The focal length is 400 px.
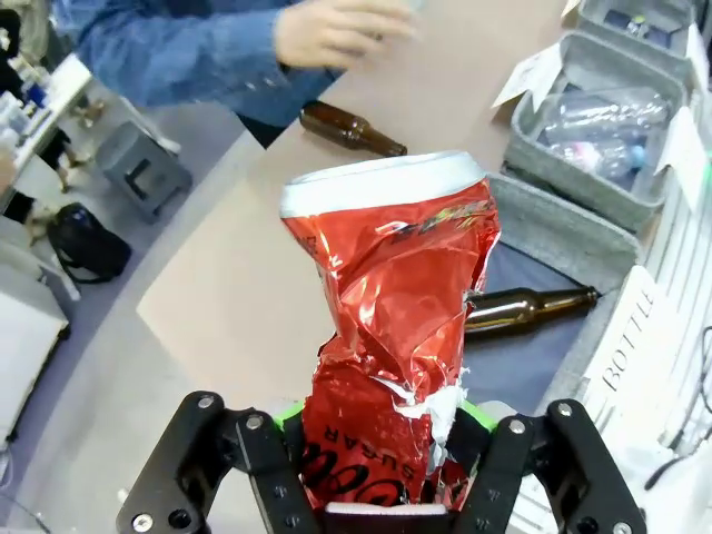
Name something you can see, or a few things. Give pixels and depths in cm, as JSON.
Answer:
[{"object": "crushed red can", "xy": [389, 278], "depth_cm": 11.0}]

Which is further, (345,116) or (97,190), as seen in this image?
(97,190)

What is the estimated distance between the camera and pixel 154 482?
7.8 cm

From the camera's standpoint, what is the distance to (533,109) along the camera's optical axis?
516mm

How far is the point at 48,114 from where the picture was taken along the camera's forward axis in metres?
1.50

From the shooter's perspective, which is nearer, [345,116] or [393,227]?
[393,227]

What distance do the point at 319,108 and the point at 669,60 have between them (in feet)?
2.09

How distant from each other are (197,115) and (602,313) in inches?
99.03

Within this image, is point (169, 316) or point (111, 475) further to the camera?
point (111, 475)

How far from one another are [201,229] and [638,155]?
70.7 cm

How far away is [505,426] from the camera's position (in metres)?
0.10

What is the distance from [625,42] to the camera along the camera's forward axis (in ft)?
1.68

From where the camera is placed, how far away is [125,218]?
80.59 inches

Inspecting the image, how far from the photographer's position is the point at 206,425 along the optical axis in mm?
100

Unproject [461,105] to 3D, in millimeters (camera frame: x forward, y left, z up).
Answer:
(620, -164, 309)

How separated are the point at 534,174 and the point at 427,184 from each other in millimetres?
463

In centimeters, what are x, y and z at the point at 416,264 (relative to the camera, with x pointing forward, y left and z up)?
(11.1, -1.5, 0.7)

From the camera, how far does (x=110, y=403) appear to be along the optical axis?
1.63 meters
